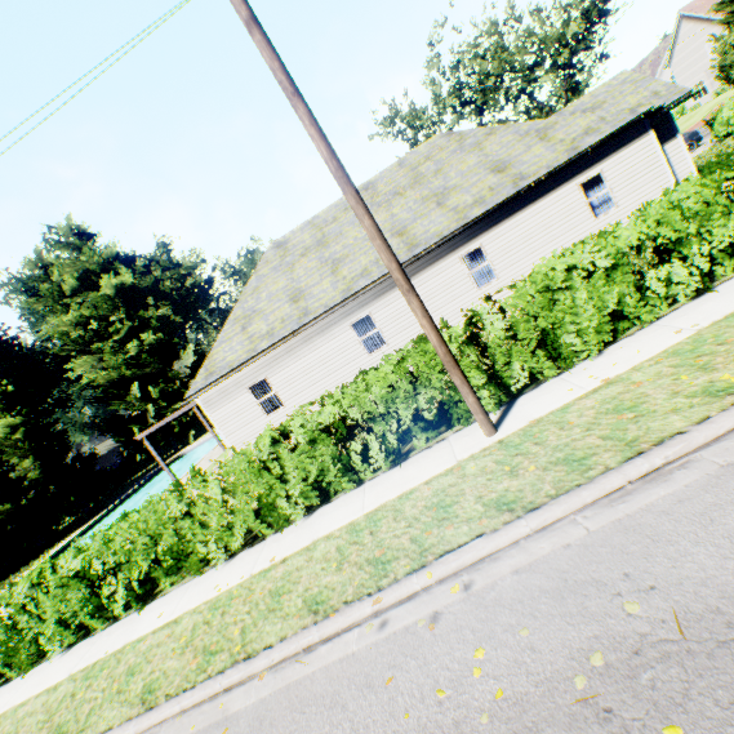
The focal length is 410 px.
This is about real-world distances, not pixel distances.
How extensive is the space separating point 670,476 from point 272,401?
15.4 metres

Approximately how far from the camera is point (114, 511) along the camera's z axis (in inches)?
1192

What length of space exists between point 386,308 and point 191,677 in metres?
13.1

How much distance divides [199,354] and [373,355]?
36252 millimetres

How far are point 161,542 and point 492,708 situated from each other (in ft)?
24.2

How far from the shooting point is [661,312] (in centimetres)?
713

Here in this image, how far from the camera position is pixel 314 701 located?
399 cm

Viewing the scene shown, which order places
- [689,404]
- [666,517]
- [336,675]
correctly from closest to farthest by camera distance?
1. [666,517]
2. [336,675]
3. [689,404]

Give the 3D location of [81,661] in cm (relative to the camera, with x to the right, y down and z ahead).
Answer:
(-531, 549, 781)

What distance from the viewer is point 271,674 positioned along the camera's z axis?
470 centimetres

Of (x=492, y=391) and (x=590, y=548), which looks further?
(x=492, y=391)

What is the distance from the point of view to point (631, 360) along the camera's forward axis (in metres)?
6.23

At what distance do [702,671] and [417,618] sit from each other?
2418 mm

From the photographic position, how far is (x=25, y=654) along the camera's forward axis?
885 centimetres

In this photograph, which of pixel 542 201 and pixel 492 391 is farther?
pixel 542 201

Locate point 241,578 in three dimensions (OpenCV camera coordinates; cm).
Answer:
(-212, 361, 707)

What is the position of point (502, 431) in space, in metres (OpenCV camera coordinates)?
(2.17, 1.03, 6.53)

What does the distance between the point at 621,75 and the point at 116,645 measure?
24.2m

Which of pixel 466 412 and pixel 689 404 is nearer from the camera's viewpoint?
pixel 689 404

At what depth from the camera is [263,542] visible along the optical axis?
7.99 m

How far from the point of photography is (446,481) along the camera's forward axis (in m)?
6.08

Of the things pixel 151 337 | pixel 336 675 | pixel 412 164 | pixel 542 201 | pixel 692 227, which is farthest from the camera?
pixel 151 337

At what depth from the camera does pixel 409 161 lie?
1954 centimetres
